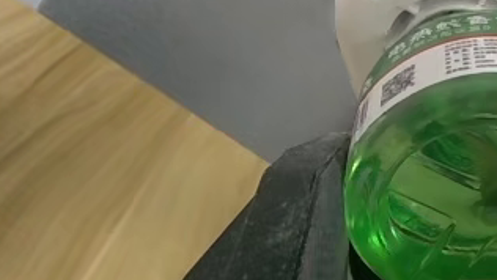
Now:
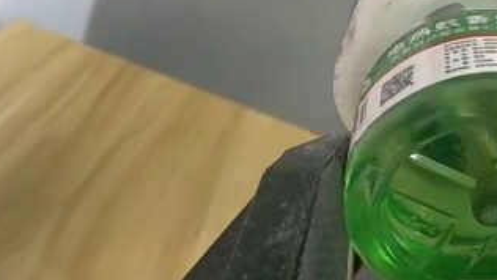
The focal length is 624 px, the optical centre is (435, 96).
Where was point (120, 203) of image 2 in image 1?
[47, 175]
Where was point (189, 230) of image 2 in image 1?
[110, 214]
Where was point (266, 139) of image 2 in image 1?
[203, 144]
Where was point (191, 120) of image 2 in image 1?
[133, 111]
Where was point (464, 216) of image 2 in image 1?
moved
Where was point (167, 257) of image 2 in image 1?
[83, 235]
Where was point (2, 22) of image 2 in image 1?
out of view
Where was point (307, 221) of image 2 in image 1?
on the gripper
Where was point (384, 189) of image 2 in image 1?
moved
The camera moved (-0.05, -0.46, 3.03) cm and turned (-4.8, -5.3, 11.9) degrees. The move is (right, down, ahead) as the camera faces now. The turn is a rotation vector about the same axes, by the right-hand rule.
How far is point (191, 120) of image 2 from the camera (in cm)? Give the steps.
In image 1: (133, 111)
Lens distortion: small
Corrected for the turn = (133, 111) rotated by (4.8, 5.3, -11.9) degrees = (205, 113)
Parallax in x = 205 - 191 = 14 px
Pixels from centre = 205 - 435 = -230 px
Depth = (focal length * move right - pixels from centre * move ahead) / parallax = (624 * (-0.05) - (-230) * 3.03) / 14 = (-31.2 - (-696.9)) / 14 = 665.7 / 14 = 47.6 cm
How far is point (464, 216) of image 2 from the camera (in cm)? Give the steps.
In image 1: it moved, so can't triangulate
Depth: about 9.1 cm
